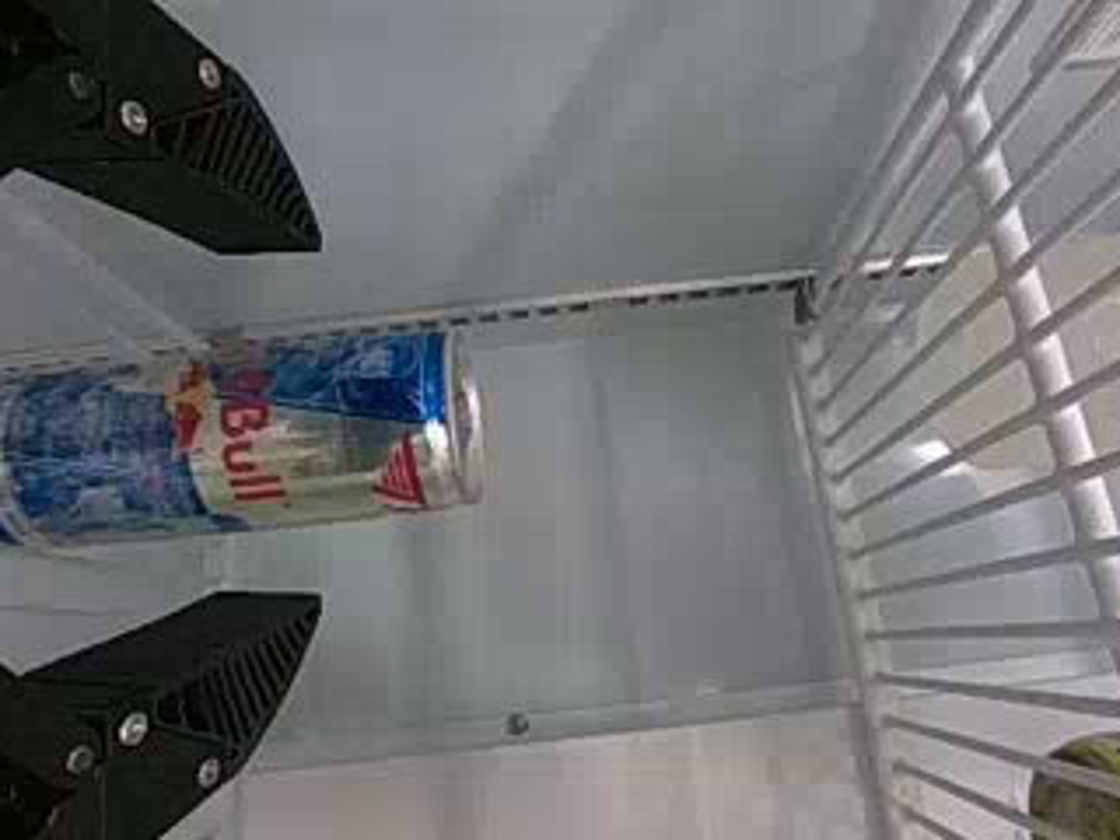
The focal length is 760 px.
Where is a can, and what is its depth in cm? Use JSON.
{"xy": [267, 435], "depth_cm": 19.7}
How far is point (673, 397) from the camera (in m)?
0.38
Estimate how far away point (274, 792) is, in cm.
32.1
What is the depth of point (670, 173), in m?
0.27
